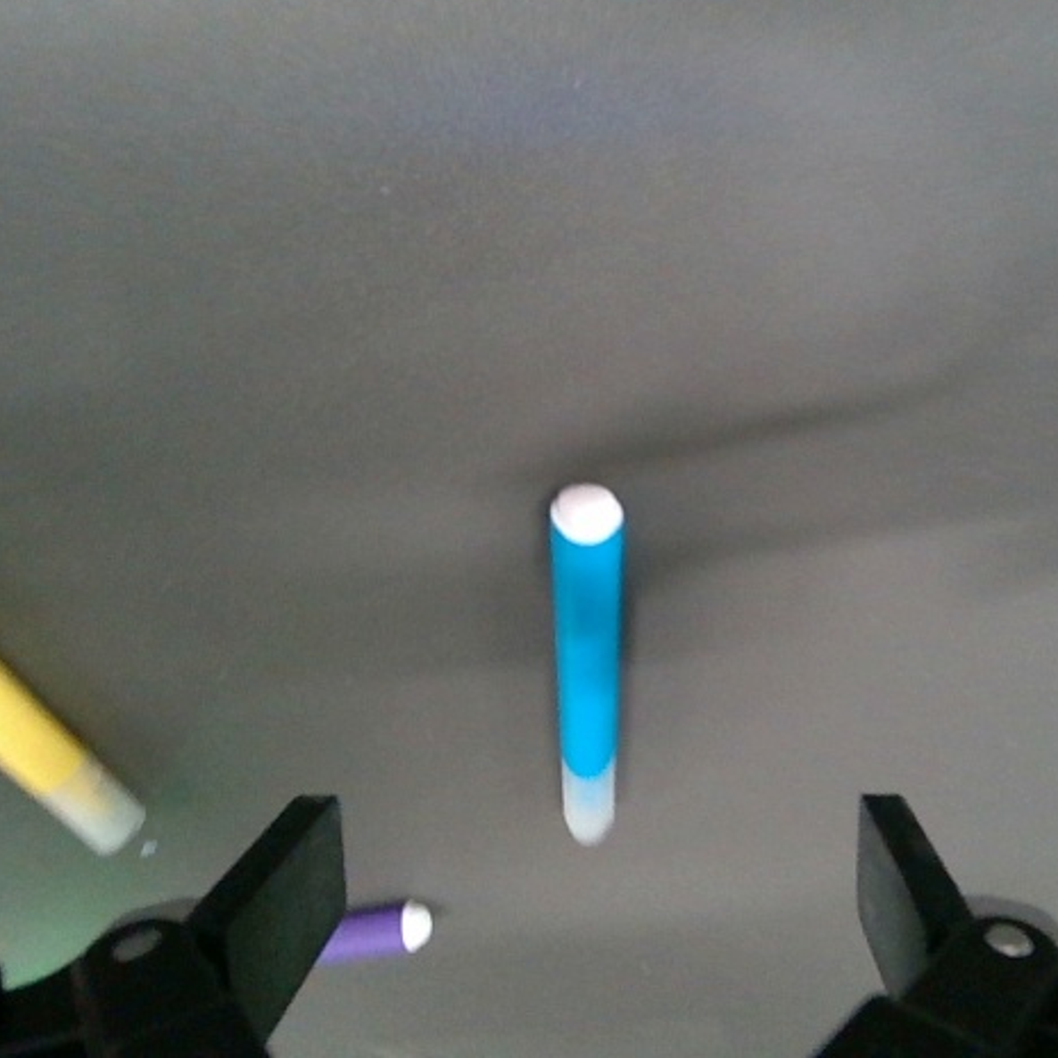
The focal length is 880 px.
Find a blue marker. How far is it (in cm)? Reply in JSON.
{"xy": [585, 517], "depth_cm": 18.4}
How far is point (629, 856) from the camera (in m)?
0.295
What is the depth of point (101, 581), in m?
0.206
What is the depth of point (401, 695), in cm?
23.6
